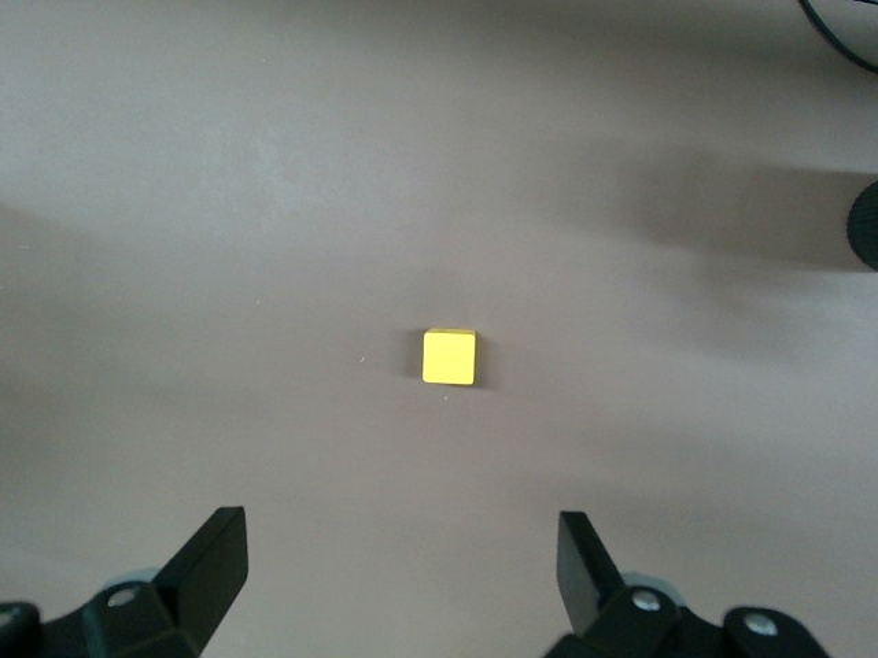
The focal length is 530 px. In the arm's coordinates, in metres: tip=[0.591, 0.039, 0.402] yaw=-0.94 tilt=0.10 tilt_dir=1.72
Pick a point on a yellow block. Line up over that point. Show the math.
Yellow block: pixel (449, 348)
Spot straight below the gripper: (461, 366)
Offset right in the image ~ -0.011 m
Offset up in the image ~ 0.017 m
Image right, in the arm's axes = (cos(yaw), sin(yaw)) = (cos(-0.94), sin(-0.94)) = (0.590, -0.808)
Image up, in the arm's axes = (-sin(yaw), cos(yaw)) = (0.808, 0.590)
Move = offset right * image right + offset up * image up = -0.011 * (0.590, -0.808) + 0.017 * (0.808, 0.590) = (0.007, 0.019) m
Target = tip + move = (0.591, 0.039) + (0.007, 0.019) = (0.598, 0.058) m
Length of the move = sqrt(0.007**2 + 0.019**2) = 0.02025 m
Lined up already (within 0.02 m)? 0.02025 >= 0.02, so no
